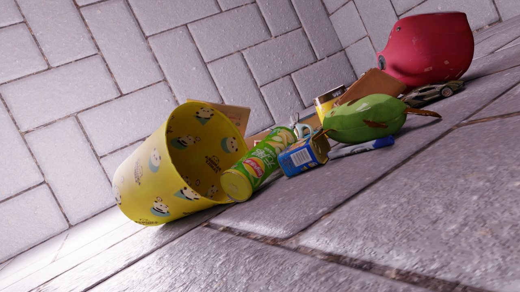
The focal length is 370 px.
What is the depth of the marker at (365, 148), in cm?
67.3
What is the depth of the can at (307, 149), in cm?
76.0
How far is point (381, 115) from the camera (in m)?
0.668
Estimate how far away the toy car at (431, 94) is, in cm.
82.7
